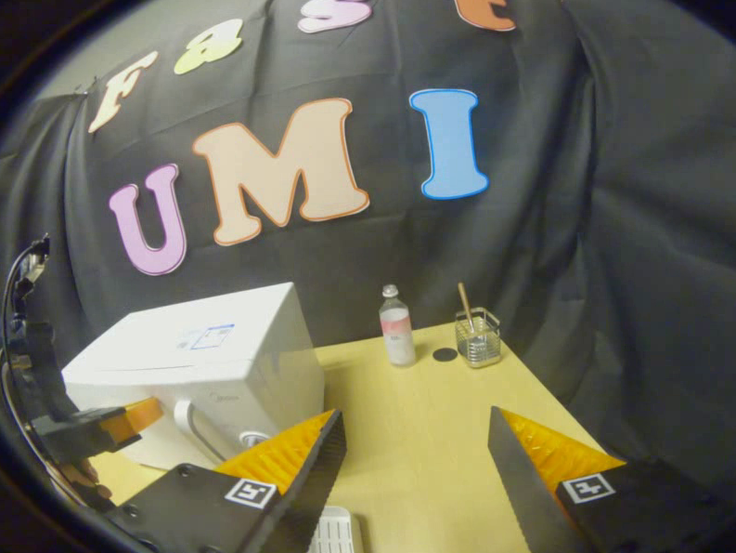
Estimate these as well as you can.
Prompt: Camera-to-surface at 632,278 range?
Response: Close to 51 cm.

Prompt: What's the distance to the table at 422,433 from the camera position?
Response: Maybe 40 cm.

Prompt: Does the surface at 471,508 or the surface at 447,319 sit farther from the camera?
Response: The surface at 447,319 is the farther one.

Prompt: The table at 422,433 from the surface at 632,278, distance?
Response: It's about 64 cm.

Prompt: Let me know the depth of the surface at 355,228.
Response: Around 63 cm.

